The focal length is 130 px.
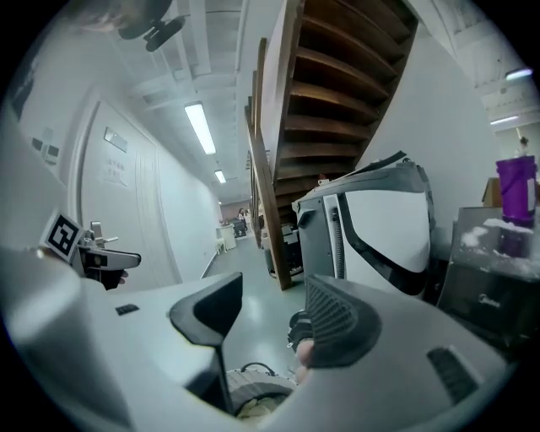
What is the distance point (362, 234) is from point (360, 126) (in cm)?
149.0

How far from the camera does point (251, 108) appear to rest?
1.287m

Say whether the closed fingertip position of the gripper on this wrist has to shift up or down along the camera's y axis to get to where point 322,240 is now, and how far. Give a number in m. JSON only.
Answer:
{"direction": "down", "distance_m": 0.074}

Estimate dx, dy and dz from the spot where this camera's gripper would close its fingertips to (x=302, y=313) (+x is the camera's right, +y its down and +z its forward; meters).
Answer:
(0.097, 0.275, 0.243)

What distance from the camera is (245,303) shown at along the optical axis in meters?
1.282

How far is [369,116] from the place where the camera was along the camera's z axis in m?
0.955

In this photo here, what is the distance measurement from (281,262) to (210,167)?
10.861 feet

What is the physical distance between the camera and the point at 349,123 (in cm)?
109.3

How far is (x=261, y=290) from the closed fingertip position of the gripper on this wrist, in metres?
1.680

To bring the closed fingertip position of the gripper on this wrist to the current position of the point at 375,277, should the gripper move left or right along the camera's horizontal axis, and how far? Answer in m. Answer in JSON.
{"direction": "right", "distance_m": 0.379}

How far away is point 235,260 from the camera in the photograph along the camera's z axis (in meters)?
2.779

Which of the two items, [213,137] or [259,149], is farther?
[213,137]

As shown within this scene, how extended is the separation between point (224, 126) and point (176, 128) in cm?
79.3

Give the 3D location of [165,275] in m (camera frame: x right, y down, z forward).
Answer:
(-1.125, 0.640, 0.998)

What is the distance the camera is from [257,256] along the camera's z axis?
2.788 metres

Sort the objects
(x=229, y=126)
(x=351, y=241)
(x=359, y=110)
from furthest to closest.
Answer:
(x=229, y=126), (x=359, y=110), (x=351, y=241)

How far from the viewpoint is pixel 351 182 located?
441 millimetres

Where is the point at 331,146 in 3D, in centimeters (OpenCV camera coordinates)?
(64.0, -76.6, 128.3)

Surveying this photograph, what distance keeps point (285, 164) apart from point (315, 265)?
1094 millimetres

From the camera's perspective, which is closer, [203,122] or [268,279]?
[203,122]

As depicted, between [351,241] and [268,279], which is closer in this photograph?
[351,241]

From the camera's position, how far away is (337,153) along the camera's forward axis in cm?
131.4

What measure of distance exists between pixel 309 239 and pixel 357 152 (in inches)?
59.43

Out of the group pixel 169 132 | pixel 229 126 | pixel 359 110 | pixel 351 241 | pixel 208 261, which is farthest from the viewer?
pixel 208 261

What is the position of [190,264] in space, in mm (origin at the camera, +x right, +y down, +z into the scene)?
(-1251, 754, 1605)

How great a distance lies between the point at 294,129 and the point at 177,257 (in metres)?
1.905

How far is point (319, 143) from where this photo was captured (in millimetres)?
1237
